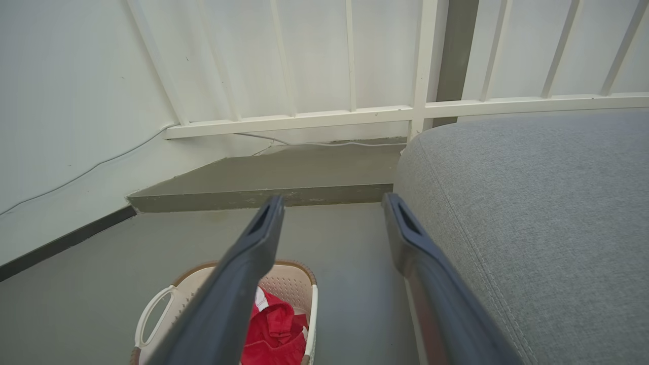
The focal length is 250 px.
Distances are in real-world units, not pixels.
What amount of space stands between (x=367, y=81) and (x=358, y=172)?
392mm

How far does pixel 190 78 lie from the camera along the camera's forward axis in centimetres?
86.0

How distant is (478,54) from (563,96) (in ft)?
0.96

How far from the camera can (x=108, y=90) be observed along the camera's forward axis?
2.380ft

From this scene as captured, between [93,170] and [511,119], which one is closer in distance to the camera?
[511,119]

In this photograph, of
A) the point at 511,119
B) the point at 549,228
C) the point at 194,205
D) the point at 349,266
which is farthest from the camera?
the point at 194,205

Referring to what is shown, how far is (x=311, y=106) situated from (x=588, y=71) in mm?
921

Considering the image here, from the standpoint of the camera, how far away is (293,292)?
51.0 cm

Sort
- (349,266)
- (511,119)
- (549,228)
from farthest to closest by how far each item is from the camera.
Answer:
(349,266), (511,119), (549,228)

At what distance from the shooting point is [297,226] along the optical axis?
761 millimetres

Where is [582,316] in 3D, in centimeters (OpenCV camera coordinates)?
(19.4, 10.3, 17.8)

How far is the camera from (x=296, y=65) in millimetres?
964

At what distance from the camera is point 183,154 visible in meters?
0.94

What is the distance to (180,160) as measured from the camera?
94.6 cm

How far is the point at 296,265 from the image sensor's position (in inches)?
19.14

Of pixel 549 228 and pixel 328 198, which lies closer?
pixel 549 228

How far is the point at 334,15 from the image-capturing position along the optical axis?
862mm

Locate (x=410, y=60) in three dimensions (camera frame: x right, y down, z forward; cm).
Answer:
(31.9, -45.8, 93.4)

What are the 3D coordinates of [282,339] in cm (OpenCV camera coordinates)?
(-7.7, 28.1, 43.3)

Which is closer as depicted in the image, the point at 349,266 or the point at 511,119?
the point at 511,119

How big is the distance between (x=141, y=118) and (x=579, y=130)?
110.3 cm

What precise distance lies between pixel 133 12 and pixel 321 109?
2.232 feet

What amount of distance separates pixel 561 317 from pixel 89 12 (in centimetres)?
110.2
